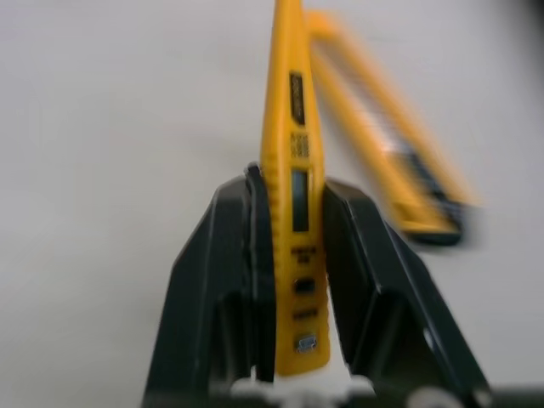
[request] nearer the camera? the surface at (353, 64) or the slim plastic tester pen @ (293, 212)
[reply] slim plastic tester pen @ (293, 212)
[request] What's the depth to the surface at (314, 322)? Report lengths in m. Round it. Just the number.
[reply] 0.08
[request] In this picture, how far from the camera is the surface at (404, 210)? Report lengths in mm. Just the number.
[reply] 144
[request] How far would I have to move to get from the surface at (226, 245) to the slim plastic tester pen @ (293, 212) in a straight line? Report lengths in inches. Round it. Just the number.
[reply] 1
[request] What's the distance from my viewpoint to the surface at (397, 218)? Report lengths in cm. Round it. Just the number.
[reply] 14
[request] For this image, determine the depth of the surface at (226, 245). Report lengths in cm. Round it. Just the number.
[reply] 6
